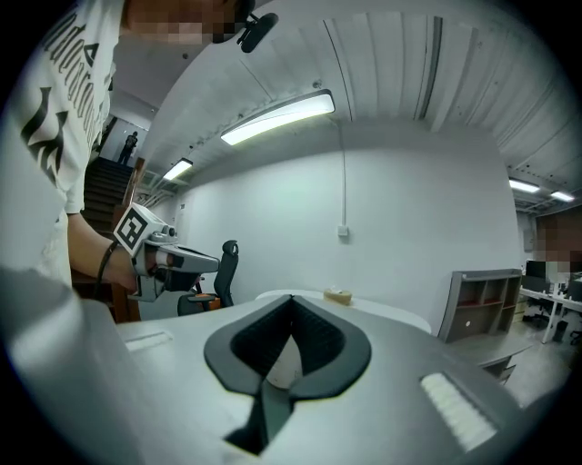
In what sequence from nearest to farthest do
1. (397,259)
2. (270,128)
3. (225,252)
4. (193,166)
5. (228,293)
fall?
(397,259)
(270,128)
(228,293)
(225,252)
(193,166)

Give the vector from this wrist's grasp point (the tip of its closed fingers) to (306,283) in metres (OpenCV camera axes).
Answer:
(0.144, 0.494, 1.181)

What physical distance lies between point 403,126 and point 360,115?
48.0 centimetres

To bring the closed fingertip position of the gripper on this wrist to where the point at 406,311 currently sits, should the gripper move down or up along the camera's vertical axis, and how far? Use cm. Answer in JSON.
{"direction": "down", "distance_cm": 56.9}

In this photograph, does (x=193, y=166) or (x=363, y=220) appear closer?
(x=363, y=220)

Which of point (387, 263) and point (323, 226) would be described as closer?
point (387, 263)

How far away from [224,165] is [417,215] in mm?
2846

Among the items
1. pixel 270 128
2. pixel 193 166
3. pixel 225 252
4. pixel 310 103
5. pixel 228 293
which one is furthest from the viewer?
pixel 193 166

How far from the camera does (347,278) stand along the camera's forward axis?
112.8 centimetres

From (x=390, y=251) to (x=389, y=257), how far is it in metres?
0.054

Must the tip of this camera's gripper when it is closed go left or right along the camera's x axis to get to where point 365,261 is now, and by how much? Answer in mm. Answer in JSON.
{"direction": "right", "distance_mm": 628}

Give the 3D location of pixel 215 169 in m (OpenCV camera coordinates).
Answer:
(-1.529, -1.161, 2.361)

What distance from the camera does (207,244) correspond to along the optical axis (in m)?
2.117

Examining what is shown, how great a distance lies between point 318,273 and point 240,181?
1682mm

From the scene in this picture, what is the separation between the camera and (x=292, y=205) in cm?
147.0

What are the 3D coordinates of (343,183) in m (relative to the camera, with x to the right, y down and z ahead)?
(0.489, -0.433, 1.253)

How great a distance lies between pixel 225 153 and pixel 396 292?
3035mm

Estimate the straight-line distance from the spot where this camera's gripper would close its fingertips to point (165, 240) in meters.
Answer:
0.251

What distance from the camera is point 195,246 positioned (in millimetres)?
2312

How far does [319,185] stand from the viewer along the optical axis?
1359 mm

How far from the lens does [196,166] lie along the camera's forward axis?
2.526 metres

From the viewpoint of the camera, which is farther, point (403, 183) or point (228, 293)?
point (228, 293)

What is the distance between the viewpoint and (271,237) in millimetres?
1541

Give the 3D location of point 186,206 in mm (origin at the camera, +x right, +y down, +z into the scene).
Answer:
(-2512, -516, 2756)

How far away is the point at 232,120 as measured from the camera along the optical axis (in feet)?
4.449

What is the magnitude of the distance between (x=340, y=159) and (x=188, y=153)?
8.236 ft

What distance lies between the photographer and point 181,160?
65.74 inches
